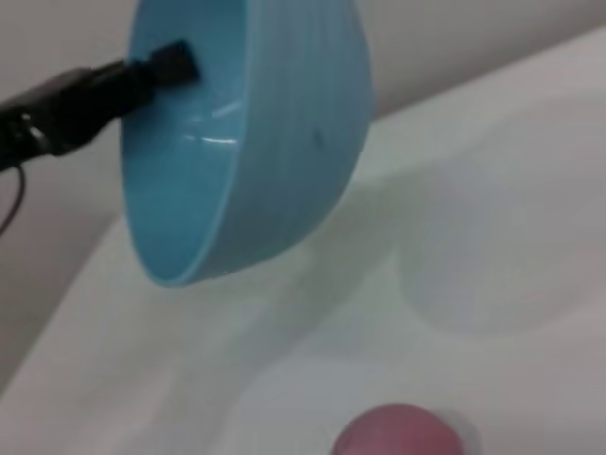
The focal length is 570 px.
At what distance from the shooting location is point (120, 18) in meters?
0.551

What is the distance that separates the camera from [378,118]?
563 mm

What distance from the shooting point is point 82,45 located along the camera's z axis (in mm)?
584

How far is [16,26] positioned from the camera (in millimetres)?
580

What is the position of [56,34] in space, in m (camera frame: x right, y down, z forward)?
(-0.253, -0.194, 0.579)

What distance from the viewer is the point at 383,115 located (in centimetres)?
56.2

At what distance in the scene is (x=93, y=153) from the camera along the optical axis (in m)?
0.714

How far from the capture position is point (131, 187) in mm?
370

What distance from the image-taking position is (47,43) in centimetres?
59.0

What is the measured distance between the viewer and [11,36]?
1.942 feet

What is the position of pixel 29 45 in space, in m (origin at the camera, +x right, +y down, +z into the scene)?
(-0.288, -0.189, 0.596)
